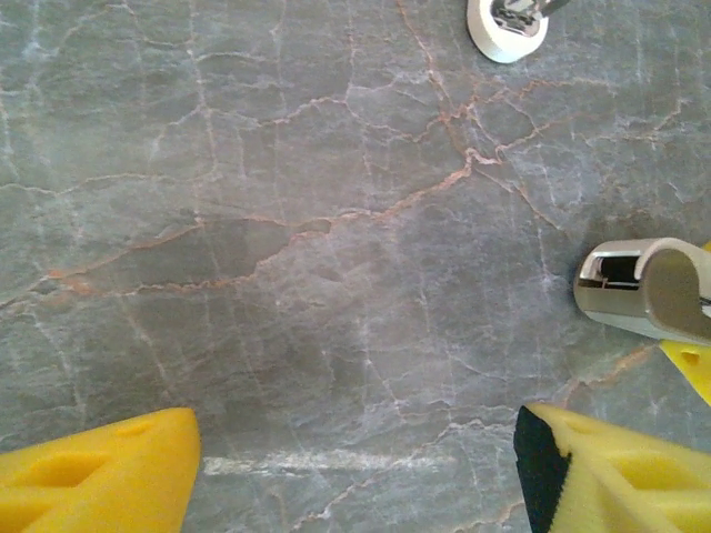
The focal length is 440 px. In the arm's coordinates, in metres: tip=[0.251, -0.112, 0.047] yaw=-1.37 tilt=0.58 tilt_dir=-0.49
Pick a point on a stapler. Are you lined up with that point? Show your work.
Stapler: pixel (646, 285)
Where the gripper would land: (307, 383)
Offset right in the picture ≈ 0.098 m
Offset up in the picture ≈ 0.027 m
Picture right, in the arm's axes = (cos(yaw), sin(yaw)) = (cos(-1.37), sin(-1.37)) = (0.199, -0.980)
Picture up, in the arm's axes = (-sin(yaw), cos(yaw)) = (0.980, 0.199)
Move = offset right × picture right + offset up × picture up = 0.098 × (0.199, -0.980) + 0.027 × (0.980, 0.199) = (0.046, -0.091) m
Target = tip + move = (0.251, -0.112) + (0.046, -0.091) = (0.297, -0.203) m
Length of the move = √(0.046² + (-0.091)²) = 0.102 m
Lined up (within 0.02 m)? 0.102 ≥ 0.02, so no
